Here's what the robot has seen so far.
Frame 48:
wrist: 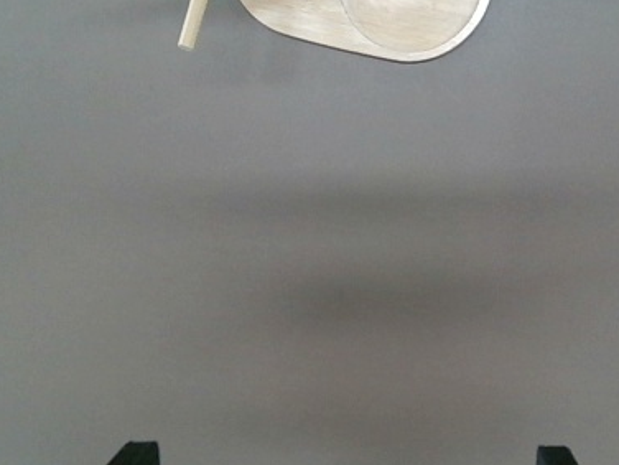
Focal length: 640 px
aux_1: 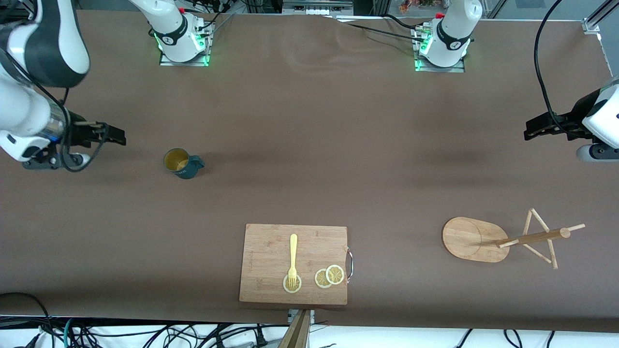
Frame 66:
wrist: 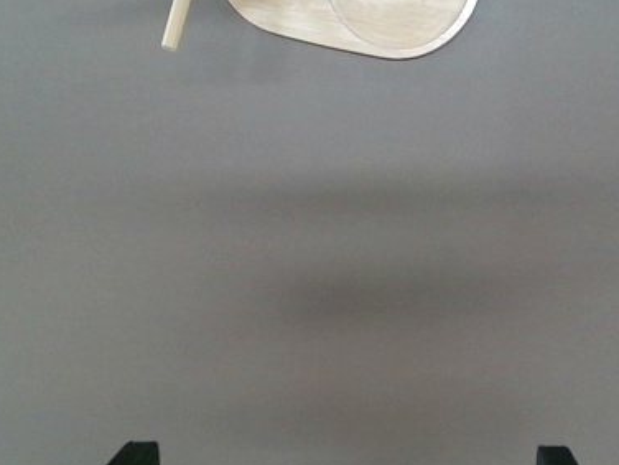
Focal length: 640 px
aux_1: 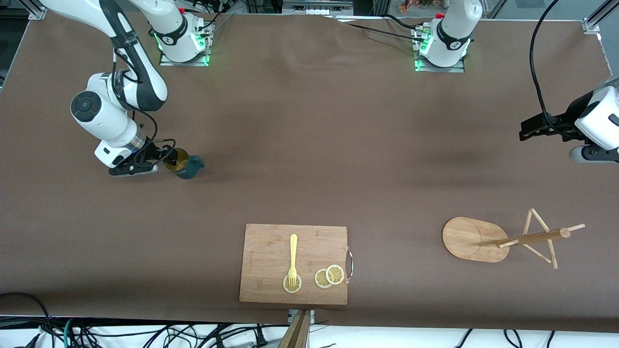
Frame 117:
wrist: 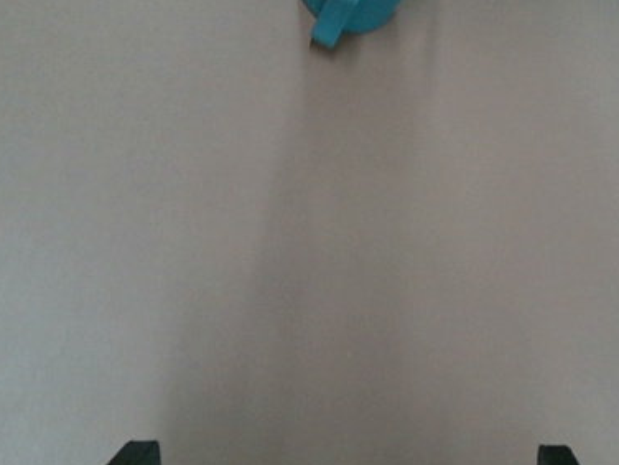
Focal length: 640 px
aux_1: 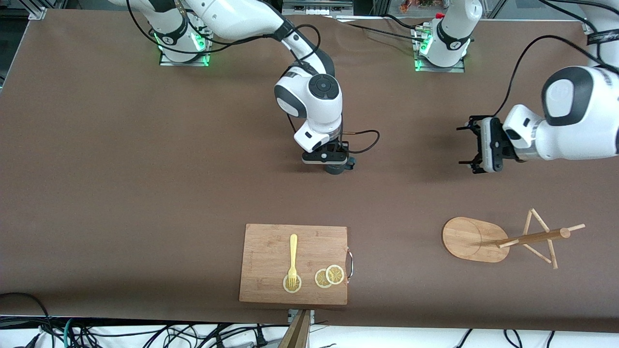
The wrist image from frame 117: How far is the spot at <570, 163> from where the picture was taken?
Approx. 494 mm.

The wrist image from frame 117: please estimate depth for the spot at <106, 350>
Approx. 372 mm.

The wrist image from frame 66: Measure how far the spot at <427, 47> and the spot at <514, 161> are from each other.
Approx. 122 mm.

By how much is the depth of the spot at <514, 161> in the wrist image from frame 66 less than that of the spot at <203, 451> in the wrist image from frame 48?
119 mm.

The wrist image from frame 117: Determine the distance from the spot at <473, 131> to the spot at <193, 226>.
Approx. 221 mm.

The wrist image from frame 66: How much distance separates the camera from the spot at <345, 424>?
Approx. 620 mm.

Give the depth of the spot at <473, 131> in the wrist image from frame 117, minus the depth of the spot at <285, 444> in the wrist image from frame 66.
-158 mm.

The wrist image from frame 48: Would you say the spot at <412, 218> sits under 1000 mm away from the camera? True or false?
True.

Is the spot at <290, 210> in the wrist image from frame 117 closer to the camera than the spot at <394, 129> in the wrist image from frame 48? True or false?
True.

